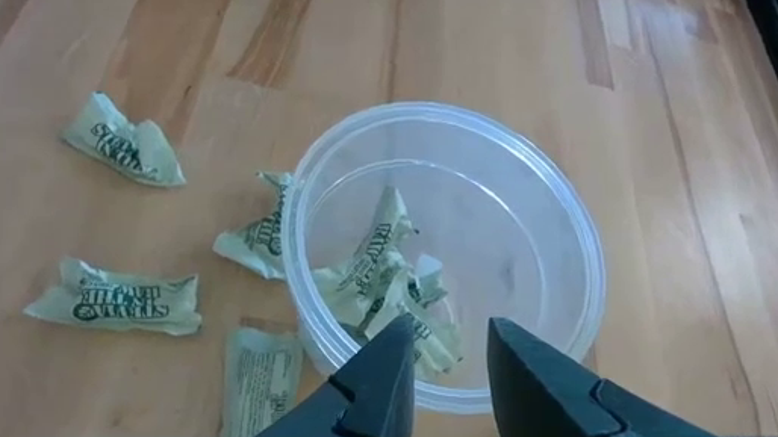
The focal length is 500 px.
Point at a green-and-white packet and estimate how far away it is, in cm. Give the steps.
Pixel: (100, 300)
Edges: (111, 329), (118, 274)
Size in pixels = √((118 - 111)² + (329 - 274)²) = 55 px
Real size ≈ 2.2 cm
Depth = focal length × real size / size in pixels = 500 × 2.2 / 55 = 20.0 cm
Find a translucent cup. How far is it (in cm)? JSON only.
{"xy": [500, 216], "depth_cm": 20.0}
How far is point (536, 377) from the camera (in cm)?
7.6
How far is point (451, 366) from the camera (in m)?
0.220
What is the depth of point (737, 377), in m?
0.275
